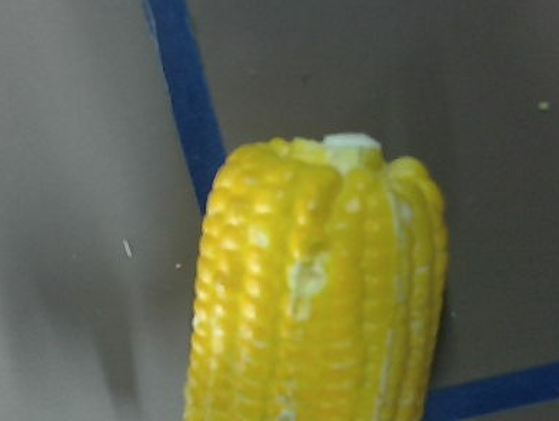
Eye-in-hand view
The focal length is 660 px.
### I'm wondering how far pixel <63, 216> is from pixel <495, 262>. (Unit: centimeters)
11.1 cm.

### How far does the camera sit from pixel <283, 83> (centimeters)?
16.3 cm.

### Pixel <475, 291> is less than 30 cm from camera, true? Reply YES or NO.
YES.

